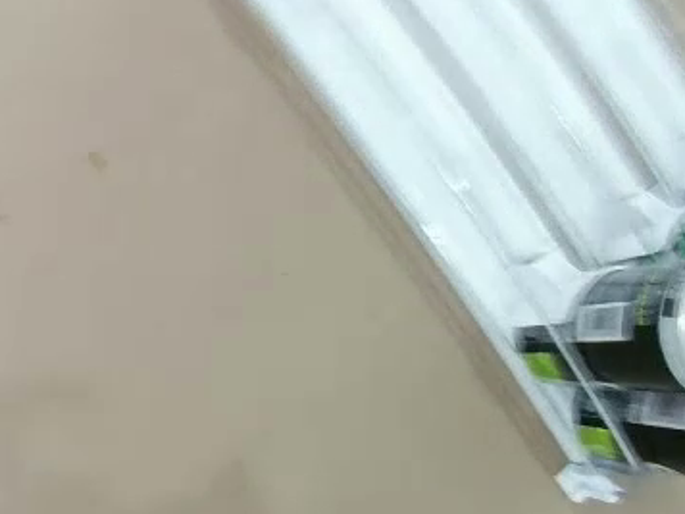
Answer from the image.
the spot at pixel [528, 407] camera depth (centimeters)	37.8
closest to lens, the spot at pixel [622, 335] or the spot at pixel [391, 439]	spot at pixel [622, 335]
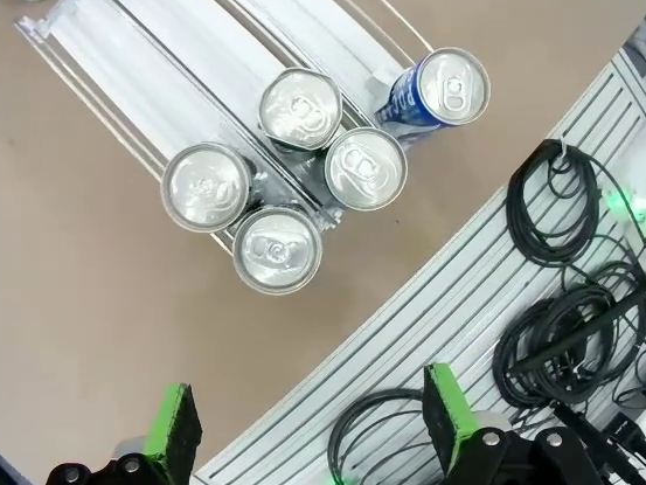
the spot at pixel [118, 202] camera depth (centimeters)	38.0
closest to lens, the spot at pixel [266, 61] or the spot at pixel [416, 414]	spot at pixel [266, 61]
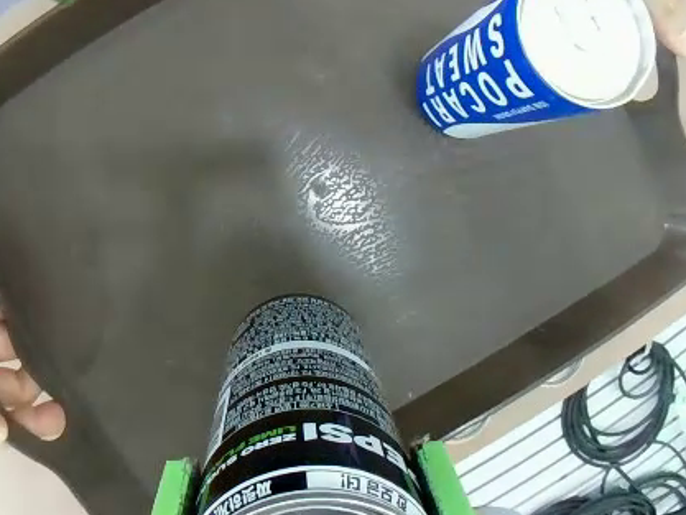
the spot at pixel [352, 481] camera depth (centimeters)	11.1
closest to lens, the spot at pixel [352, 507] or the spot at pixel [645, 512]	spot at pixel [352, 507]
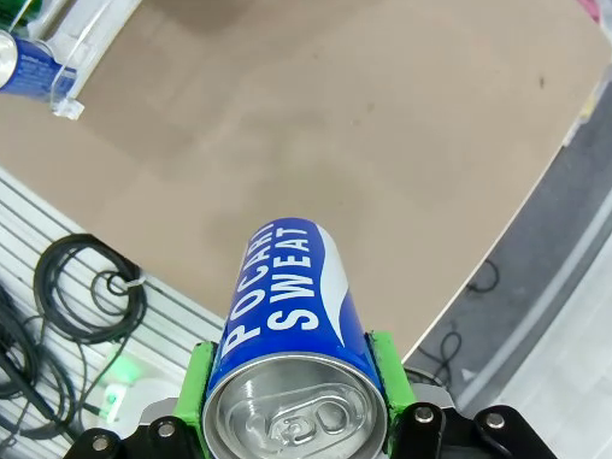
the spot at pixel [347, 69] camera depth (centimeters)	44.2
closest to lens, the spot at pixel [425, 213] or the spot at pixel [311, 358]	spot at pixel [311, 358]
